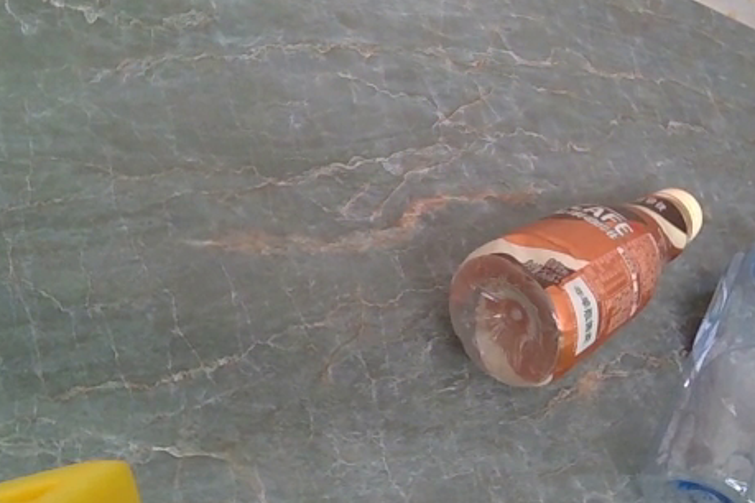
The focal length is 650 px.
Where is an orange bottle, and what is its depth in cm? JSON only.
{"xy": [551, 286], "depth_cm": 23.3}
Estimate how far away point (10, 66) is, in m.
0.250
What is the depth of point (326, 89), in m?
0.313
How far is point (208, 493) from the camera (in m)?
0.214
